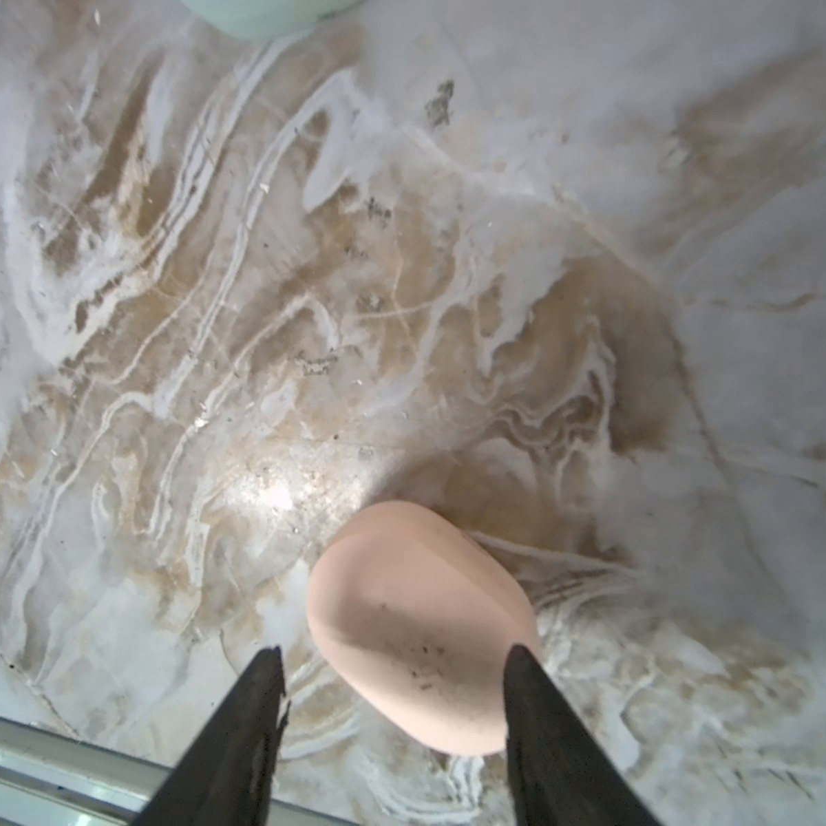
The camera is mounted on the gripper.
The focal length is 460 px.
Input: In the left-right direction, how far is the pink case @ (409,572) from the fingers, in cm?
Output: right by 0.4
Input: What distance is the pink case @ (409,572) from the camera at, in cm?
Output: 10.1
Input: My hand camera: how far up or down to the pink case @ (409,572) from my aim, in cm?
Output: up by 1.2
